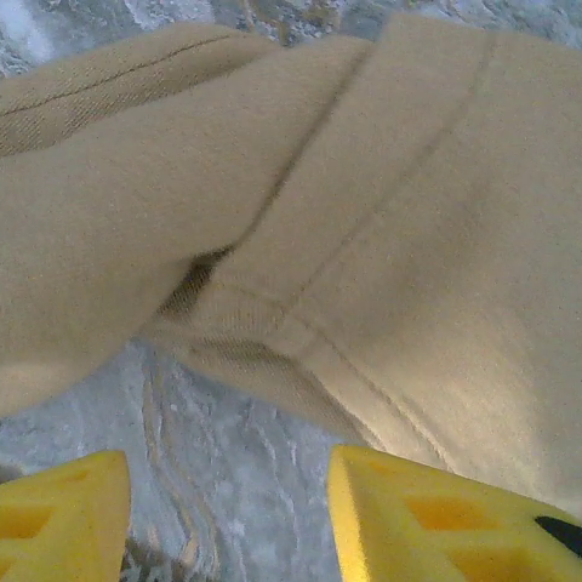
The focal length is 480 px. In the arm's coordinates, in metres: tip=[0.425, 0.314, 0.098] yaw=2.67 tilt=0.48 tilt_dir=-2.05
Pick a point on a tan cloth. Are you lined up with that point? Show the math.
Tan cloth: pixel (355, 227)
Where the gripper would land: (227, 400)
Offset right in the image ≈ 0.034 m
Offset up in the image ≈ 0.052 m
Image right, in the arm's axes = (cos(yaw), sin(yaw)) = (cos(2.67), sin(2.67)) = (-0.891, 0.454)
Image up, in the arm's axes = (-sin(yaw), cos(yaw)) = (-0.454, -0.891)
Move = offset right × image right + offset up × image up = 0.034 × (-0.891, 0.454) + 0.052 × (-0.454, -0.891) = (-0.054, -0.031) m
New position = tip + move = (0.425, 0.314) + (-0.054, -0.031) = (0.371, 0.283) m
Distance to move = √((-0.054)² + (-0.031)²) = 0.062 m
Lined up (within 0.02 m)? 0.062 ≥ 0.02, so no
